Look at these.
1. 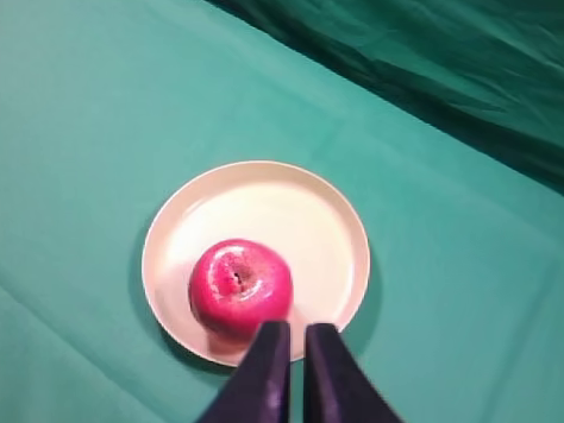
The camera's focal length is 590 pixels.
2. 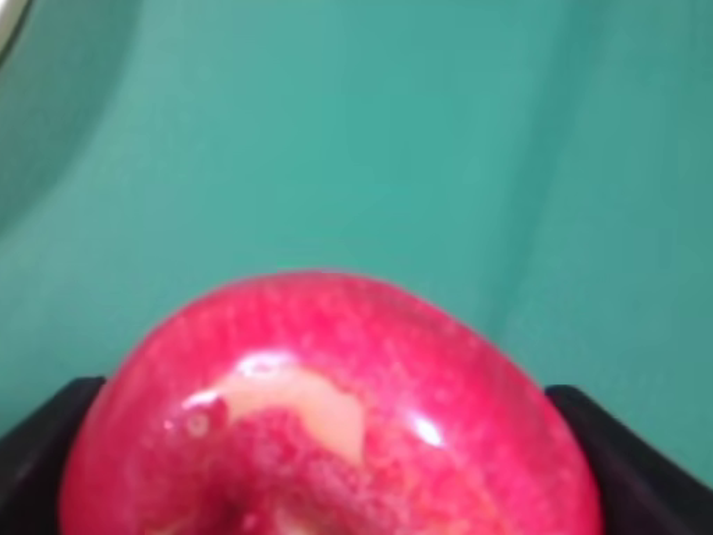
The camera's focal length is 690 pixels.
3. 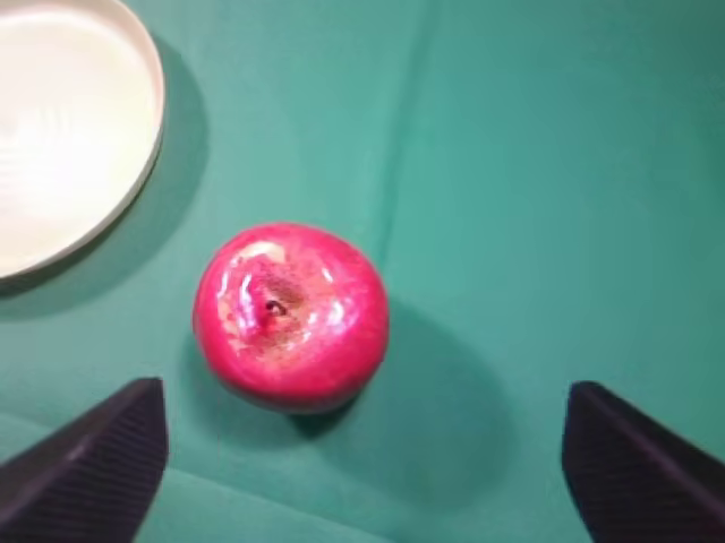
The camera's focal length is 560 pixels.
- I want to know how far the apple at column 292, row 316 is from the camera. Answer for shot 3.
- I'd estimate 0.205 m.
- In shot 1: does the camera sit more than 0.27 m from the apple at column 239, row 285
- Yes.
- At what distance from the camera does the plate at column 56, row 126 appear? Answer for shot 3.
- About 0.311 m from the camera.
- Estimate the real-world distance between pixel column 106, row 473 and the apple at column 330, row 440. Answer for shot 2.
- Around 0.028 m.
